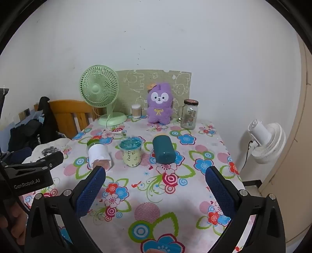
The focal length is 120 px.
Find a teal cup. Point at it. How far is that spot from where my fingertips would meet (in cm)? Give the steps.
Where the fingertips would meet: pixel (156, 165), depth: about 12.9 cm
Teal cup: pixel (163, 149), depth: about 37.0 cm
Ahead = object depth - fingertip depth = 37.0 - 12.9 = 24.1 cm
Right of the fingertips: about 2.4 cm
Down from the fingertips: about 1.5 cm
Total distance = sqrt(ahead^2 + right^2 + down^2) = sqrt(24.1^2 + 2.4^2 + 1.5^2) = 24.3 cm
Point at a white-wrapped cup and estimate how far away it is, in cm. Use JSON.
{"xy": [99, 156], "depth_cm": 31.6}
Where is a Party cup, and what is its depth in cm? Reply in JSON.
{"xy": [132, 151], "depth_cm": 33.8}
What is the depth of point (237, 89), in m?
0.587
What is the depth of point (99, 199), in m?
0.252
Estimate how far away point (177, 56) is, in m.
0.560
